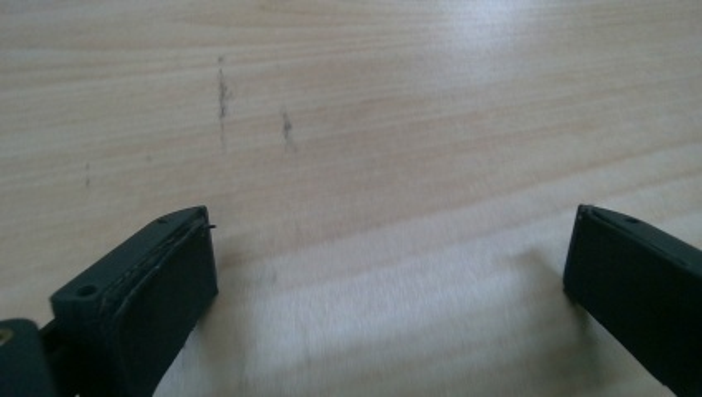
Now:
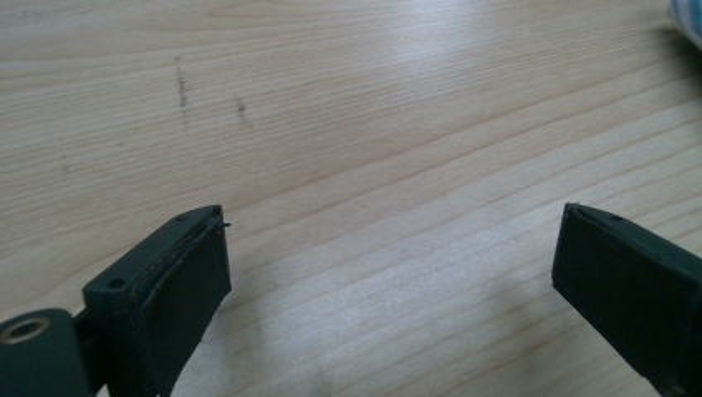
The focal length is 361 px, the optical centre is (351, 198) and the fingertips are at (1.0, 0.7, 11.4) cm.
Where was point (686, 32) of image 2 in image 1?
out of view
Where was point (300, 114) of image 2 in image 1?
[355, 141]
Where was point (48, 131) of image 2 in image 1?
[75, 135]
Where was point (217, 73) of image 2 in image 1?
[264, 80]
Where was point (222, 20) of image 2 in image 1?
[275, 18]
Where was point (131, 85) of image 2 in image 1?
[168, 87]
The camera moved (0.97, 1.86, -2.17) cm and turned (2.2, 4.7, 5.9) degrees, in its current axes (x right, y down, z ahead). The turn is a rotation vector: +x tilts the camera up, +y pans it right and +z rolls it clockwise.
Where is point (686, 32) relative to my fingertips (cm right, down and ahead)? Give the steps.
In image 1: out of view, so can't triangulate
Depth by eye ~ 14.9 cm
Right of the camera = (x - centre x) * depth / focal length = (686 - 351) * 14.9 / 361 = 13.8 cm
Down from the camera = (y - centre y) * depth / focal length = (32 - 198) * 14.9 / 361 = -6.9 cm
Offset = (right, down, depth) - fingertips = (13.8, -6.9, 14.9) - (1.0, 0.7, 11.4) = (12.8, -7.6, 3.5) cm
Between the fingers? no
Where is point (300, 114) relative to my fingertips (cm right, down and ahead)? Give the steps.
In image 1: (355, 141)
Lens distortion: small
Without the rotation = (355, 141) rotated by (-2.2, -4.7, -5.9) degrees = (320, 156)
Parallax in y = 156 - 114 = 42 px
Pixels from centre = 156 - 198 = -42 px
Depth = (focal length * move down - pixels from centre * move ahead) / parallax = (361 * 1.86 - (-42) * (-2.17)) / 42 = (671.46 - 91.14) / 42 = 580.32 / 42 = 13.8 cm
Right of the camera = (x - centre x) * depth / focal length = (300 - 351) * 13.8 / 361 = -1.9 cm
Down from the camera = (y - centre y) * depth / focal length = (114 - 198) * 13.8 / 361 = -3.2 cm
Offset = (right, down, depth) - fingertips = (-1.9, -3.2, 13.8) - (1.0, 0.7, 11.4) = (-2.9, -3.9, 2.4) cm
Between the fingers? no
